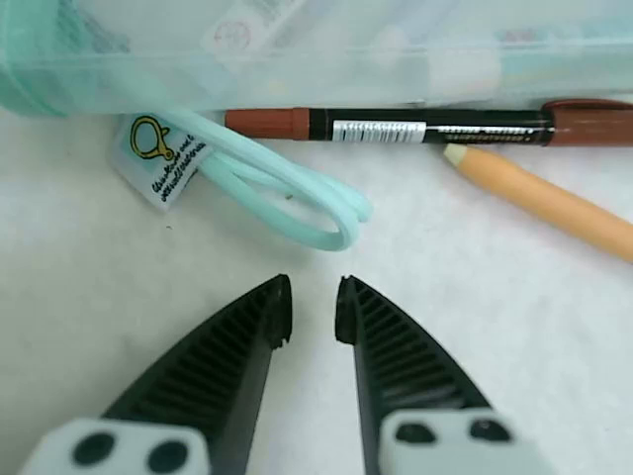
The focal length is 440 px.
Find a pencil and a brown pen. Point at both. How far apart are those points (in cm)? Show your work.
Pencil: at (549, 203), depth ≈ 17.5 cm
Brown pen: at (416, 128), depth ≈ 17.2 cm
Gap across the image ≈ 6.0 cm
Depth gap = 17.5 − 17.2 = 0.3 cm
Total distance = √(gap across the image² + depth gap²) = √(6.0² + 0.3²) = 6.0 cm
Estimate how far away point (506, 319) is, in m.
0.182
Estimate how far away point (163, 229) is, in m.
0.179
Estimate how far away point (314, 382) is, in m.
0.176
